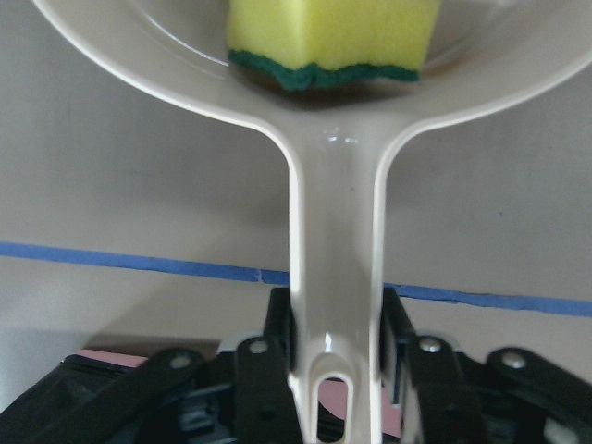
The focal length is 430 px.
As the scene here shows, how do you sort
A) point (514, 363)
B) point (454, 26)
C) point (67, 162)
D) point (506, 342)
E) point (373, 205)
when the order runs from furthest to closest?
point (506, 342)
point (67, 162)
point (454, 26)
point (373, 205)
point (514, 363)

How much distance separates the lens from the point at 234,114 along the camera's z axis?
14.0cm

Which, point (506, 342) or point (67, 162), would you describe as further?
point (506, 342)

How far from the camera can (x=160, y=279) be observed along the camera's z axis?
10.21 inches

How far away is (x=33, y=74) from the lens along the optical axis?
23.1cm

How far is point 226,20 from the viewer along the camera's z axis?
177 millimetres

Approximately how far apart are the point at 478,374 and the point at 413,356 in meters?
0.017

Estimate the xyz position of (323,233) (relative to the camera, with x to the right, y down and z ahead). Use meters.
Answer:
(0.008, 0.004, 0.140)

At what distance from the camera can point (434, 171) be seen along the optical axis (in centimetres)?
24.4

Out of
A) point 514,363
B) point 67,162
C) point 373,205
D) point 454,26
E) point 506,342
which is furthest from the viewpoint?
point 506,342

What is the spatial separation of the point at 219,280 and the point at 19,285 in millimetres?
123

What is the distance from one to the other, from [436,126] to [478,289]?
15.1 centimetres

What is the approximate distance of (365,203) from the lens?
139 millimetres

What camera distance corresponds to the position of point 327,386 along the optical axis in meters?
0.222

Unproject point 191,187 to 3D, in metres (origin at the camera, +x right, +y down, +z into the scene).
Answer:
(-0.062, -0.019, 0.245)

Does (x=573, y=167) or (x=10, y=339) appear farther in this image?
(x=10, y=339)

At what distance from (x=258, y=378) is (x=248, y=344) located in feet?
0.054

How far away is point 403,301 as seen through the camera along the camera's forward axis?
259 millimetres

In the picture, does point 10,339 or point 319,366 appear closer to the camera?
point 319,366

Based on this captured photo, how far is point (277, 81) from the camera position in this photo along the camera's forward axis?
0.522 ft

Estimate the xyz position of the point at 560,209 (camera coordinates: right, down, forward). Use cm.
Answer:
(15.2, -0.7, 25.0)

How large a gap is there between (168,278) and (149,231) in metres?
0.031
